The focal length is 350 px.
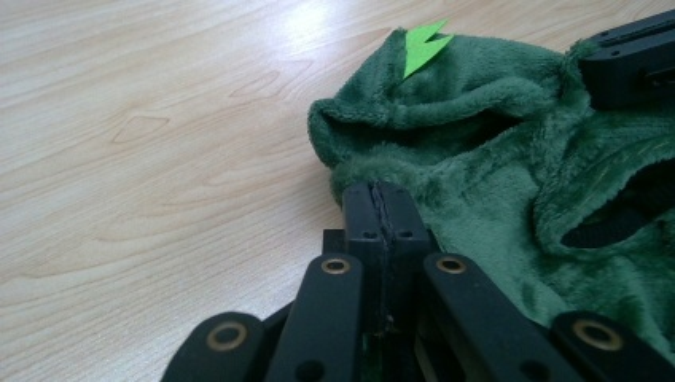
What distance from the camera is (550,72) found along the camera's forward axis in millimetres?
139

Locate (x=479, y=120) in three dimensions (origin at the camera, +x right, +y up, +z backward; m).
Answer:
(0.059, 0.030, -0.144)

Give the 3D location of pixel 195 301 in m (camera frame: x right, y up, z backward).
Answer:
(-0.062, -0.048, -0.150)

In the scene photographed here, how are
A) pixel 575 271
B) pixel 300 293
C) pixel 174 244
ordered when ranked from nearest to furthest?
pixel 300 293 → pixel 575 271 → pixel 174 244

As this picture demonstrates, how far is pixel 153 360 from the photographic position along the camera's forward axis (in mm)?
138

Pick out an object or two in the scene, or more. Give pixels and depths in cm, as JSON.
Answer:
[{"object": "fleece", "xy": [492, 159], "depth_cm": 13.6}, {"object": "tag", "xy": [422, 43], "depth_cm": 14.9}]

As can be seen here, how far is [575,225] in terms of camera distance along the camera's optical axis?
140 mm

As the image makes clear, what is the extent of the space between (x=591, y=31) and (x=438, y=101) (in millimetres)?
244

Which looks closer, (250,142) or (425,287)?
(425,287)

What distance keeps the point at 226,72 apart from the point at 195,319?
14.9 centimetres

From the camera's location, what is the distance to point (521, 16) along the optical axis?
0.285 m

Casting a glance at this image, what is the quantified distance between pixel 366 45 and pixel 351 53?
15 mm

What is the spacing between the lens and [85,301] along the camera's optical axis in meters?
0.146

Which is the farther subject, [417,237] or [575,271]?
[575,271]

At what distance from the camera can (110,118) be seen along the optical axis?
19.3 cm

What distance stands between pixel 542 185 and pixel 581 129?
3.0cm

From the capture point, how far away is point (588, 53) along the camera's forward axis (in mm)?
135

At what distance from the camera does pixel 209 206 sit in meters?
0.173
